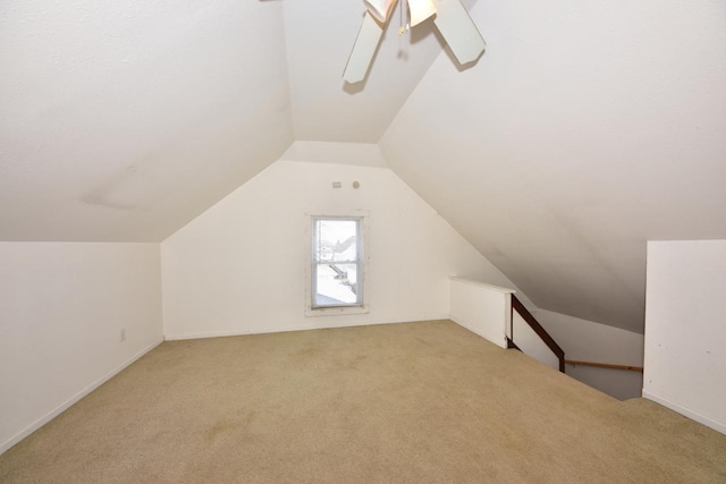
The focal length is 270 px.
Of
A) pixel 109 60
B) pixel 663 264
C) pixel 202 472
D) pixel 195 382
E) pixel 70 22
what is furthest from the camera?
pixel 195 382

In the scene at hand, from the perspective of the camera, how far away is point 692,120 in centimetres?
132

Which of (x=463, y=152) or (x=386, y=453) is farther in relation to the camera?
(x=463, y=152)

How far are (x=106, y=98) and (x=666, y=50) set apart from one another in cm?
242

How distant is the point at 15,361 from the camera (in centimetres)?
165

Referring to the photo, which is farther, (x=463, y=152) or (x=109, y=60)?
(x=463, y=152)

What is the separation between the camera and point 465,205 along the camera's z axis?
341 cm

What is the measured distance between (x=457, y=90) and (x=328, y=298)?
3.19 m

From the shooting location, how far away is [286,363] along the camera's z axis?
9.18ft

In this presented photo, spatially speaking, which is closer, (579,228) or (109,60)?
(109,60)

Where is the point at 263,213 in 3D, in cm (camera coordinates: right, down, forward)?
(-131, -38, 362)

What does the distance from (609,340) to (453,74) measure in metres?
4.10

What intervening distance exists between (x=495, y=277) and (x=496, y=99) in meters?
3.28

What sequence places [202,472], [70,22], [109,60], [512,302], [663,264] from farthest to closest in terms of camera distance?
[512,302] > [663,264] > [202,472] > [109,60] > [70,22]

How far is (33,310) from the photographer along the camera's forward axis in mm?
1767

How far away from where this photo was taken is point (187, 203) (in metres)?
2.81

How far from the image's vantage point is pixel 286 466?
1.54 metres

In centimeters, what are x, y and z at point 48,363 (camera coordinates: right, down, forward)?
(-215, 83, 186)

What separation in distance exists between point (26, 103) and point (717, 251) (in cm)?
362

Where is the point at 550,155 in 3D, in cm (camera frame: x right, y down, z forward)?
(137, -63, 200)

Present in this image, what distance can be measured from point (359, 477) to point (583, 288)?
10.8 ft

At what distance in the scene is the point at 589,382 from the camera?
4.07m

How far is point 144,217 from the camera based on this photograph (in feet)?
7.95
